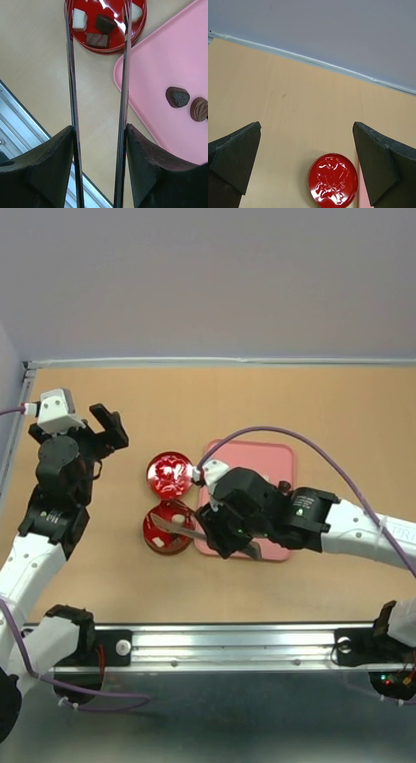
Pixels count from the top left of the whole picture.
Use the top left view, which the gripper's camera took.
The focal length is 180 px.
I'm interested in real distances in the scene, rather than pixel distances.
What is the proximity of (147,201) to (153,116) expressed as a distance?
21.6cm

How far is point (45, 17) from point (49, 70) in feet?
0.26

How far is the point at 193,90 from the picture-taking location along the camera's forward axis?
26.5 cm

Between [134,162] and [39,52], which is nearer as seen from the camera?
[134,162]

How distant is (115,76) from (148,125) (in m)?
0.09

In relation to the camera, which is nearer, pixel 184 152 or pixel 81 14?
pixel 81 14

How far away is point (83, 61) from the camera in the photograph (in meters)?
0.28

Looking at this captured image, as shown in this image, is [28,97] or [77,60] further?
[28,97]

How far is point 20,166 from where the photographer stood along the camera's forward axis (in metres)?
0.07

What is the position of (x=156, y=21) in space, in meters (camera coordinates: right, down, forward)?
(0.076, -0.118, 0.261)

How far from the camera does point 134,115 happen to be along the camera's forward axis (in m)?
0.28

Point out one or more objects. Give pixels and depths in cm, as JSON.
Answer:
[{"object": "pink tray", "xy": [166, 53], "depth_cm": 26.4}]

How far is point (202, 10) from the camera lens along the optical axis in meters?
0.25

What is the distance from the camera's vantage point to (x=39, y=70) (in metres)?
0.30

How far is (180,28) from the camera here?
25.6cm

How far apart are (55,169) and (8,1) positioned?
305 millimetres

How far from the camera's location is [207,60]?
0.842 ft

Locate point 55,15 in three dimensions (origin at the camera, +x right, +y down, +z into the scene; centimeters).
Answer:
(-7.4, -13.6, 28.1)
